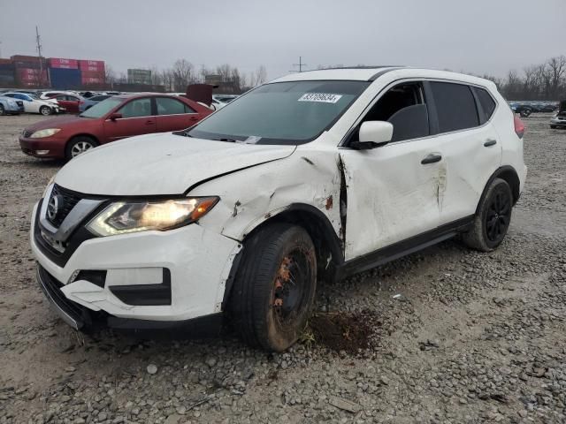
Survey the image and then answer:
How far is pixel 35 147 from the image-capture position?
862 cm

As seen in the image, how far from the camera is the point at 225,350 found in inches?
106

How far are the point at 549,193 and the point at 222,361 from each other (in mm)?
6884

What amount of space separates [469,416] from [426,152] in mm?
1904

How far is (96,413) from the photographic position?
2.18 meters

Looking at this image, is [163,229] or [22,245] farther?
[22,245]

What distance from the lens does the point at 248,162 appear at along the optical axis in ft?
7.87

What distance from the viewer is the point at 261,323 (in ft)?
7.83

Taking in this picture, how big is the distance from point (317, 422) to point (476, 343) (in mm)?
1299

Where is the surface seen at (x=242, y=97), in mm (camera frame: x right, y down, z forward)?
(-356, -1013, 3924)

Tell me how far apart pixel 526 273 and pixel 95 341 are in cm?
359

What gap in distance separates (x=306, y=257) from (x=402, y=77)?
66.7 inches

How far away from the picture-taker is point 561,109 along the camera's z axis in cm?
2492

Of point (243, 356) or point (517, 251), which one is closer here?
point (243, 356)

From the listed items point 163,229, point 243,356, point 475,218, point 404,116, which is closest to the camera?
point 163,229

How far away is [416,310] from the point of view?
3.30 metres

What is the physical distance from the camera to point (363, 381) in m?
2.47

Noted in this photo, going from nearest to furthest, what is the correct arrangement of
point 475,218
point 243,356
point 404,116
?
point 243,356 < point 404,116 < point 475,218

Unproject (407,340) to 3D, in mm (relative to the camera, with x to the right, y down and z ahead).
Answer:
(808, 837, 2885)

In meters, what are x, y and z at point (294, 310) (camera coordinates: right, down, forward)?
(0.07, 0.59, 2.67)

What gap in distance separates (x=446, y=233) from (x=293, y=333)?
1855 mm

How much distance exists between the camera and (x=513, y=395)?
2363 millimetres

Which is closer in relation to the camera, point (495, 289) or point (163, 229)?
point (163, 229)
